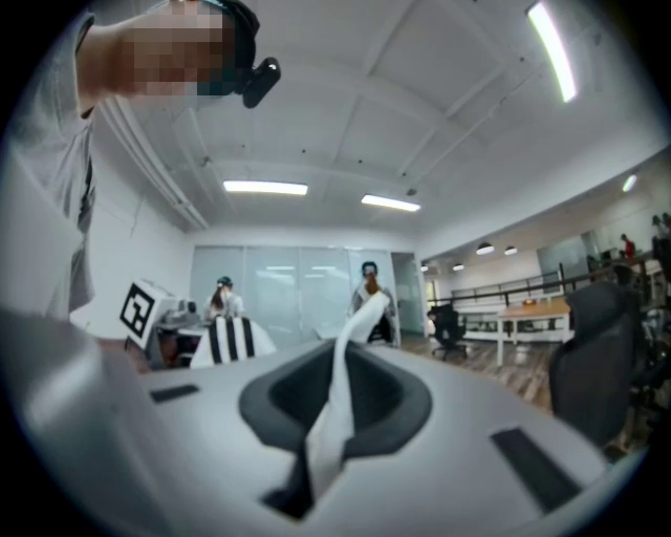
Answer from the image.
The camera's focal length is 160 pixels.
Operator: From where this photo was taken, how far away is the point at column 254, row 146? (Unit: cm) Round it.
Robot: Roughly 217 centimetres from the viewpoint.
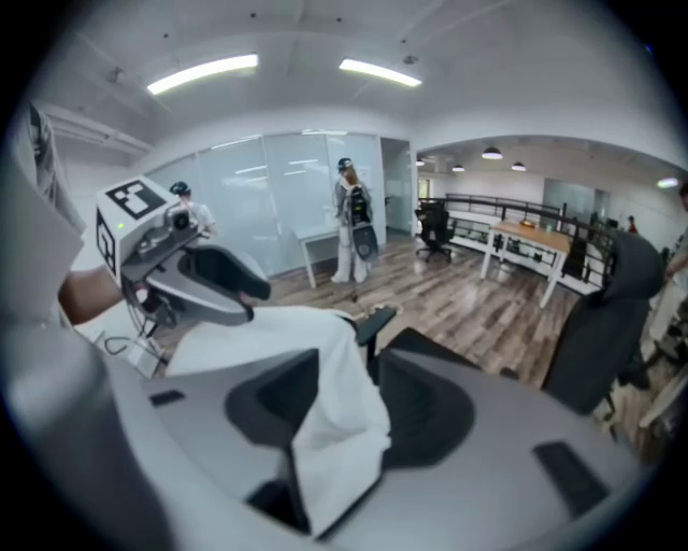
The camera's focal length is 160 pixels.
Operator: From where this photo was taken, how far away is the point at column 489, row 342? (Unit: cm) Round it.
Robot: Roughly 109 centimetres from the viewpoint.
